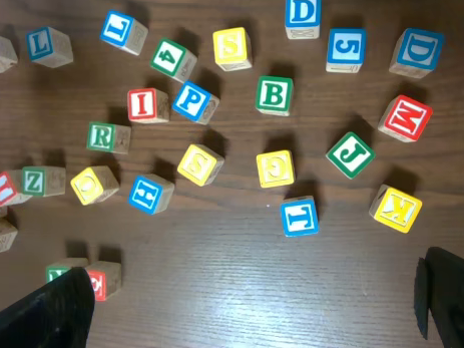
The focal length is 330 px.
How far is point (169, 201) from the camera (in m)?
0.345
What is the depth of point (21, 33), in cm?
37.8
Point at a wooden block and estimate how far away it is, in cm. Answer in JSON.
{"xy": [47, 41], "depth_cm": 33.6}
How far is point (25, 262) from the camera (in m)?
0.386
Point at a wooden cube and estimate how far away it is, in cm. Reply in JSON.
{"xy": [94, 183], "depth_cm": 32.9}
